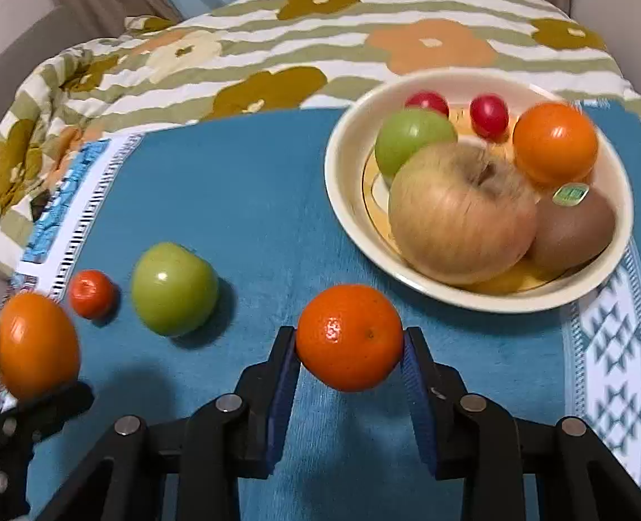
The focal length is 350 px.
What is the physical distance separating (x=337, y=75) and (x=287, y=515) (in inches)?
27.19

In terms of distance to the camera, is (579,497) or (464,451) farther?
(464,451)

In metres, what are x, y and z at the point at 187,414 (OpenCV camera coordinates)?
(-0.082, 0.093, 0.183)

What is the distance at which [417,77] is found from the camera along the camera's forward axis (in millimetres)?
232

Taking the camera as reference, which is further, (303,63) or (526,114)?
(303,63)

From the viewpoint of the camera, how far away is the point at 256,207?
0.247m

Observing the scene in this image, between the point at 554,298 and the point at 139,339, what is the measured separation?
0.839ft

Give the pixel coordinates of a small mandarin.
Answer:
(37, 345)

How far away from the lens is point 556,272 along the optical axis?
0.160 meters

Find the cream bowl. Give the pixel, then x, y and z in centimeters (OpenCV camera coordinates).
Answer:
[340,199], at (1.1, -3.3, 18.8)

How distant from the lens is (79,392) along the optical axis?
11.9cm

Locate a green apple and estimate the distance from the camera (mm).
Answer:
[173,289], 175 mm

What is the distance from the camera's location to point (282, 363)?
0.097 metres

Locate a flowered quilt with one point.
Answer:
(403, 36)

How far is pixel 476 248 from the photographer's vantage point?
0.429 ft

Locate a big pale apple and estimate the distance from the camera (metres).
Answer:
(461, 216), 0.129 metres

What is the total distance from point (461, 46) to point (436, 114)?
0.610 metres

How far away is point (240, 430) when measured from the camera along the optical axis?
0.244ft

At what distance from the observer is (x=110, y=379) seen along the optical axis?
0.206 metres

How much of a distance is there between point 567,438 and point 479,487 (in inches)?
1.08

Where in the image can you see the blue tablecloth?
(257, 216)

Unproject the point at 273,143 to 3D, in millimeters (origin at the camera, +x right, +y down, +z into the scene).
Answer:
(-41, -99, 281)

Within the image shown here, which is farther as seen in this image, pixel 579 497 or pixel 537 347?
pixel 537 347
